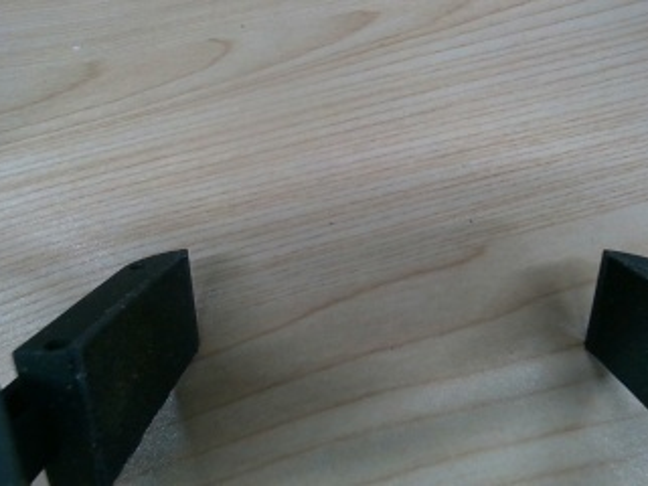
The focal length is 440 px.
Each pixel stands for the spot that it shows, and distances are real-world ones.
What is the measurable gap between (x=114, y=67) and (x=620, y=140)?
0.176 metres

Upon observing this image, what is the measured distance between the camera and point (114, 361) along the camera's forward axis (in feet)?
0.225

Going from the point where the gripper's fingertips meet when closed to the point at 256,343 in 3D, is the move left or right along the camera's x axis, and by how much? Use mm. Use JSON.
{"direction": "left", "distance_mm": 34}

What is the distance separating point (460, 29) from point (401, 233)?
0.277 feet

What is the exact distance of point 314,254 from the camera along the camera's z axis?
0.436 ft

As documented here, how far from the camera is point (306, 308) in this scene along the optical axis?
128 millimetres

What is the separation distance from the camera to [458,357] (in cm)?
12.1

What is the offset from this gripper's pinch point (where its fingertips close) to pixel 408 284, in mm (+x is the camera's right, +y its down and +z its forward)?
(9, 5, 16)

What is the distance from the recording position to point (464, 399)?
11.8 cm

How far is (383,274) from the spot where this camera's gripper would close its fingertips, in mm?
17

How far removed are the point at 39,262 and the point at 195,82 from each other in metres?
0.076

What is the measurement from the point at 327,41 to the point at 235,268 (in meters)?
0.089

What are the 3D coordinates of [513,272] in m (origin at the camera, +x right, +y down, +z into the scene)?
(0.057, 0.009, 0.128)

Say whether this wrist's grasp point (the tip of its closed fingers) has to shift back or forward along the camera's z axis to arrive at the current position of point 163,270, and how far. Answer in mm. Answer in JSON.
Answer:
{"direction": "back", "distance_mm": 26}

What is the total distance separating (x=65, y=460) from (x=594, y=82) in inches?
7.09

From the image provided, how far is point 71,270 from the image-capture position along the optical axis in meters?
0.134

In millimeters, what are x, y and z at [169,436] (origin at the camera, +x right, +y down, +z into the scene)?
(-41, 51, 117)

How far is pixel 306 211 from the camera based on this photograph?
137mm

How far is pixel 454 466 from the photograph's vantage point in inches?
4.44

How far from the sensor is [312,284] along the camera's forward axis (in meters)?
0.130

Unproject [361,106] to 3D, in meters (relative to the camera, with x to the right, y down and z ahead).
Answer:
(0.013, -0.047, 0.149)

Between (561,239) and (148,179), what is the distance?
13.1cm
